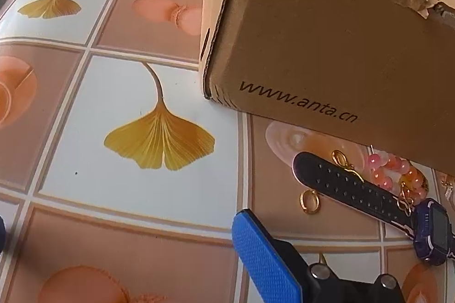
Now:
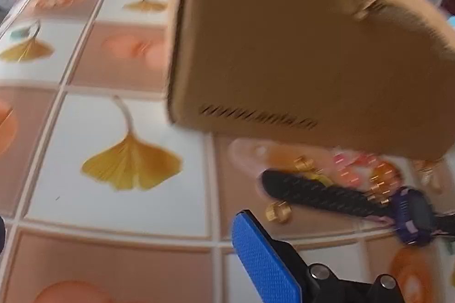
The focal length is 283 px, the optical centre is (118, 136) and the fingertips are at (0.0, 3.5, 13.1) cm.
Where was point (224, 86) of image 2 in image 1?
[269, 64]
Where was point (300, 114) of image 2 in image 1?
[341, 106]
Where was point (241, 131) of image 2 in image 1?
[279, 115]
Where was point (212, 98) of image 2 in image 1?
[254, 75]
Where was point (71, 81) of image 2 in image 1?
[98, 43]
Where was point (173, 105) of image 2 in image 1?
[210, 77]
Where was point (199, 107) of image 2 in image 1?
[239, 83]
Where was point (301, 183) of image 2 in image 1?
[334, 177]
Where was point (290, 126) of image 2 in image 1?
[330, 116]
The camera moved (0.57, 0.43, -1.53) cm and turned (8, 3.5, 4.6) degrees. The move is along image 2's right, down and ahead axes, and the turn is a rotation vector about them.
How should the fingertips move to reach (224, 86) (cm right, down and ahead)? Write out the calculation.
Match in image 1: (269, 64)
Lens distortion: too large to triangulate
Depth ~ 13.6 cm
Right of the camera ~ 5.4 cm
Down from the camera ~ -2.6 cm
From the fingertips = (right, down, depth) - fingertips = (5.4, -2.6, 13.6) - (0.0, 3.5, 13.1) = (5.4, -6.1, 0.5) cm
Would closing now pinch that exact spot? no
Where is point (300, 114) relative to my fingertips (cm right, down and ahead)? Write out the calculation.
Match in image 1: (341, 106)
Lens distortion: too large to triangulate
Depth ~ 14.0 cm
Right of the camera ~ 10.6 cm
Down from the camera ~ -1.3 cm
From the fingertips = (right, down, depth) - fingertips = (10.6, -1.3, 14.0) - (0.0, 3.5, 13.1) = (10.6, -4.8, 0.9) cm
Would closing now pinch that exact spot? no
